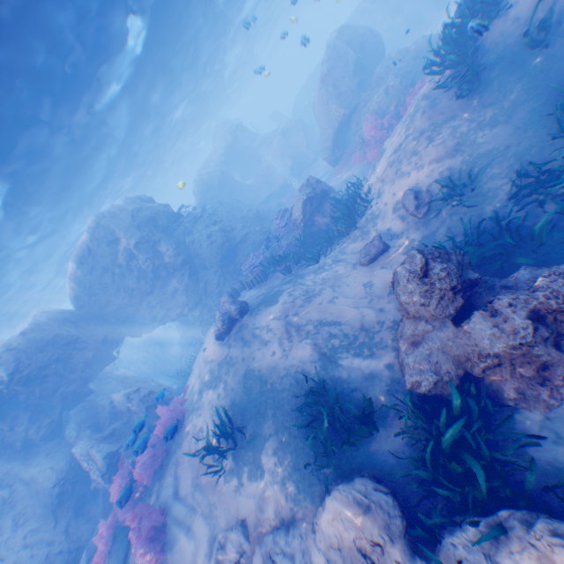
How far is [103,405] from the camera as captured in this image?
1283cm

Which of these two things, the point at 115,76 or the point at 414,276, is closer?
the point at 414,276

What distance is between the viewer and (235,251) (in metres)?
17.6

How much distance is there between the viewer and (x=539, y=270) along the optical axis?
5.23 meters

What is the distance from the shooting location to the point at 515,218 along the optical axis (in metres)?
6.12

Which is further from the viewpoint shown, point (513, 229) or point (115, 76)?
point (115, 76)

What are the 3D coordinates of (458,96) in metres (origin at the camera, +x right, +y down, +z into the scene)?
(5.17, -5.43, 8.25)

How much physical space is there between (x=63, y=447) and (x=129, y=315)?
24.1ft

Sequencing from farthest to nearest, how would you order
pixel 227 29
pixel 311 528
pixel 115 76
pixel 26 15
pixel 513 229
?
pixel 227 29
pixel 115 76
pixel 26 15
pixel 513 229
pixel 311 528

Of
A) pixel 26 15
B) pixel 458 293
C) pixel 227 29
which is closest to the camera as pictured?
pixel 458 293

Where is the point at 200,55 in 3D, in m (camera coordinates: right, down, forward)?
(-6.23, -17.34, 21.55)

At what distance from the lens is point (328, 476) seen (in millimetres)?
5977

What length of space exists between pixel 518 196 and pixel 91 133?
19.2 m

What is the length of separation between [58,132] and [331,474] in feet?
56.1

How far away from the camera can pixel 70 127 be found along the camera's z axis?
44.0 ft

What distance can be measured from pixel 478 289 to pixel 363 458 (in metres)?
4.10

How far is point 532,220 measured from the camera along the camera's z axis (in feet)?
20.8

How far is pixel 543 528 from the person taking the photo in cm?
323

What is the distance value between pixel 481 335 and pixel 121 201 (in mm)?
32555

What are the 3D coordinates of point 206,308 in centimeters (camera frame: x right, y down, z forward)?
(-474, 169, 1775)

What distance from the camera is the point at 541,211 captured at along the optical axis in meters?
6.29

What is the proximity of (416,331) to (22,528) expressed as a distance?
1401cm

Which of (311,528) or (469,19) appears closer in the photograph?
(311,528)
